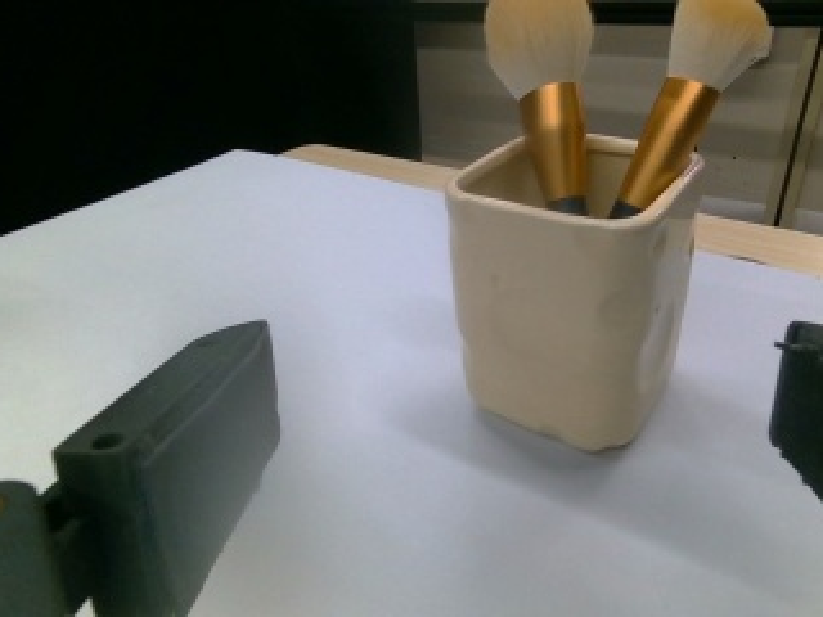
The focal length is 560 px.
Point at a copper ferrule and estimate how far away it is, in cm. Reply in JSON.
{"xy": [685, 101], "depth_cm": 19.1}
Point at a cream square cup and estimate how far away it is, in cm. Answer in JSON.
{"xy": [569, 281], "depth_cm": 18.7}
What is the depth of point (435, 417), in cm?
26.0
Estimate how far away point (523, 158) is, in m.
0.244
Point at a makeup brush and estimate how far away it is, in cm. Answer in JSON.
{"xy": [538, 32], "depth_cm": 21.5}
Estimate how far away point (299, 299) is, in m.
0.356
